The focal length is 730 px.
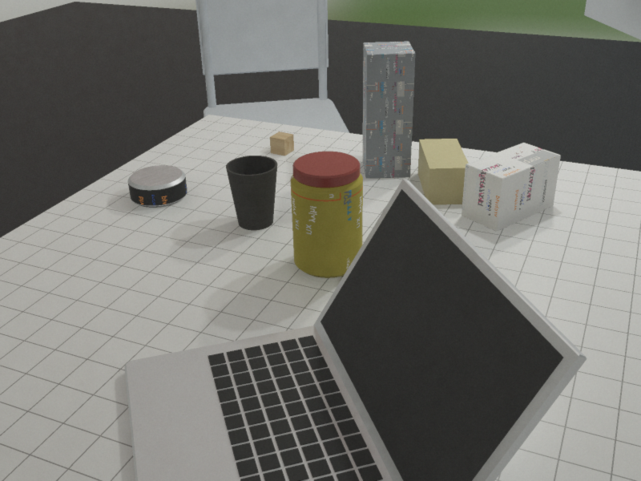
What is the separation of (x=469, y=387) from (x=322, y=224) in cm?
34.1

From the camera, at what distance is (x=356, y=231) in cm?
87.1

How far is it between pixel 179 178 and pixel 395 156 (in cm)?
33.1

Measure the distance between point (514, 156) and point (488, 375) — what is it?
0.536 meters

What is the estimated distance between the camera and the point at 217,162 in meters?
1.219

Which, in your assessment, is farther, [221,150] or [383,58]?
[221,150]

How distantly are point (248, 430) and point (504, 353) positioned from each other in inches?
9.57

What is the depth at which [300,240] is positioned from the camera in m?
0.874

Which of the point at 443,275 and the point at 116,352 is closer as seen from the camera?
the point at 443,275

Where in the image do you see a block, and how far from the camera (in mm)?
[441, 171], 1033 mm

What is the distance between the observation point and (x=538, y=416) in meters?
0.492

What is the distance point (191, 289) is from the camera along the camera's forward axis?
87.3 cm

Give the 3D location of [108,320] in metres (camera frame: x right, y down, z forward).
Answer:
(-0.239, 0.090, 0.819)

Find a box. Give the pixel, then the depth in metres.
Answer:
(388, 108), 1.092 metres

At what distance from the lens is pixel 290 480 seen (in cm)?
59.0

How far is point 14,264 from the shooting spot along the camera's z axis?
36.72 inches

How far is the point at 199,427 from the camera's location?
2.125 ft

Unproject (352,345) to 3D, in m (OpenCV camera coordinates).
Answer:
(0.031, 0.102, 0.704)

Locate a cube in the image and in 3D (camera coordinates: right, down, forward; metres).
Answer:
[282, 143], at (-0.064, -0.163, 1.228)
